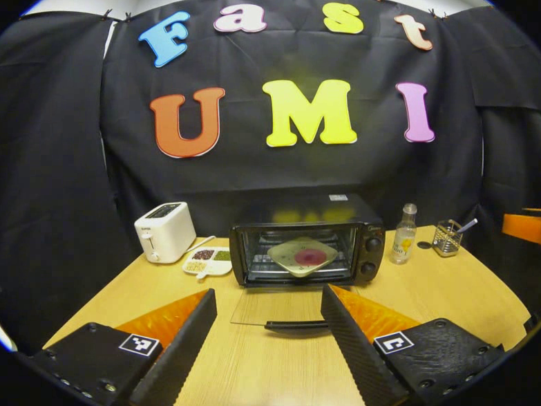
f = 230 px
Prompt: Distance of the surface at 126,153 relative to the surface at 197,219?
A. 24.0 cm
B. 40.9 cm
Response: B

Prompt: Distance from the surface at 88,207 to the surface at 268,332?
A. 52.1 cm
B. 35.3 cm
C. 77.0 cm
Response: C

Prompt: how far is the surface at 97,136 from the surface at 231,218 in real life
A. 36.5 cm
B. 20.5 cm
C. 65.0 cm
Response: C

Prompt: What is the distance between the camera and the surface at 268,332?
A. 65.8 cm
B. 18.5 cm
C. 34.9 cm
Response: C

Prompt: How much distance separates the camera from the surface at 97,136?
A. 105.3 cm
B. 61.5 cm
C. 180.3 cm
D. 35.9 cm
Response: B

